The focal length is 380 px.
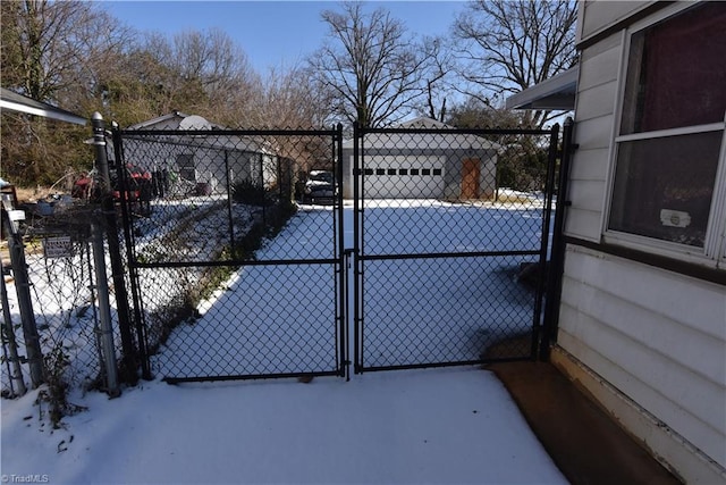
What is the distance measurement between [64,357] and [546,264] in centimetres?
355

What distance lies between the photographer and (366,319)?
13.6ft

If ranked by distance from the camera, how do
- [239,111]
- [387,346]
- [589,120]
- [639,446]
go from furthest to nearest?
[239,111]
[387,346]
[589,120]
[639,446]

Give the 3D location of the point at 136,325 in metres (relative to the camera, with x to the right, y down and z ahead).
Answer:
(-1.66, 0.61, 2.75)

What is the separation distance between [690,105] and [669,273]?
86 centimetres

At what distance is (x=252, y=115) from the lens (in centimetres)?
2148

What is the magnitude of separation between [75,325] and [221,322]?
50.0 inches

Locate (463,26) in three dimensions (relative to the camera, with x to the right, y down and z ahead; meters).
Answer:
(8.33, -17.87, 31.19)

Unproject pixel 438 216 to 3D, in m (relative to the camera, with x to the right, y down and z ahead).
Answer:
(2.43, -0.84, 12.12)

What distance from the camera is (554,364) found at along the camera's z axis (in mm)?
3010

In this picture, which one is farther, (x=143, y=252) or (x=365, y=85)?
(x=365, y=85)

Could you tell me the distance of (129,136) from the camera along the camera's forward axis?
8.63 feet

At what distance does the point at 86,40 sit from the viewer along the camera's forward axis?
1653 cm

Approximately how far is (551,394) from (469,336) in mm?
1094

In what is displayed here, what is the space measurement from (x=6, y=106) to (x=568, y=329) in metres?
3.86

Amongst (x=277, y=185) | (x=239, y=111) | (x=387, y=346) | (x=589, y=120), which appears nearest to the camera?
(x=589, y=120)

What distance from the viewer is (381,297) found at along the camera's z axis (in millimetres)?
4812

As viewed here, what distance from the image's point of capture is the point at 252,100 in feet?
80.4

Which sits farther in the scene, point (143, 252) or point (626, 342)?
point (143, 252)

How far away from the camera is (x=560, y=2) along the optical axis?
88.6ft

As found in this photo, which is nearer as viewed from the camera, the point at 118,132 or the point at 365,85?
the point at 118,132

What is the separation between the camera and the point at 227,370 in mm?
3156

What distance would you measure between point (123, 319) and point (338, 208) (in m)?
1.73
